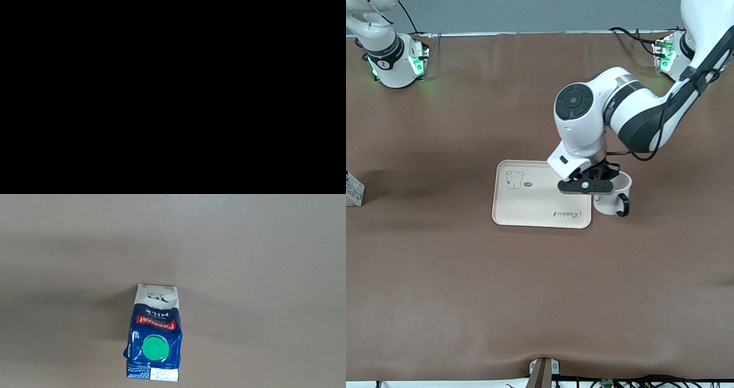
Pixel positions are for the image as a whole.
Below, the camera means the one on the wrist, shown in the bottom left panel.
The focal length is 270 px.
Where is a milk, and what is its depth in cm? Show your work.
Pixel: (154, 336)
Opposite edges: (129, 330), (181, 334)
Size in the image = √((181 − 129)² + (334 − 330)²) = 52 px
Real size ≈ 7.0 cm
Depth = focal length × real size / size in the image = 270 × 7.0 / 52 = 36.3 cm
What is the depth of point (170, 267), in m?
0.517
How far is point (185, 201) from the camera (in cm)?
47.9
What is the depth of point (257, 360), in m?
0.576
